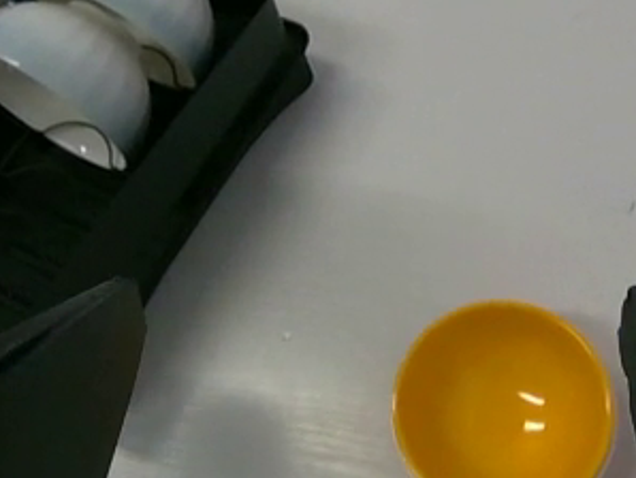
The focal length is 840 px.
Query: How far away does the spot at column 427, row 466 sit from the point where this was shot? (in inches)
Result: 16.9 inches.
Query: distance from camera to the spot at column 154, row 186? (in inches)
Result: 19.7 inches.
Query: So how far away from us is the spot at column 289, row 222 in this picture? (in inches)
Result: 22.5 inches.
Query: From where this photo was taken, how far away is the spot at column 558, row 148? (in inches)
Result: 21.6 inches.
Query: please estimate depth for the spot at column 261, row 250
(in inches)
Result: 22.3 inches.
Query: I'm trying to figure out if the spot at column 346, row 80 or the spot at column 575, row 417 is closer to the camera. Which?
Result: The spot at column 575, row 417.
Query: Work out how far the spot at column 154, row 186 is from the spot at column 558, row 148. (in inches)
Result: 10.3 inches.
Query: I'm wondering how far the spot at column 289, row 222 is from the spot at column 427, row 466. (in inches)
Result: 8.0 inches.
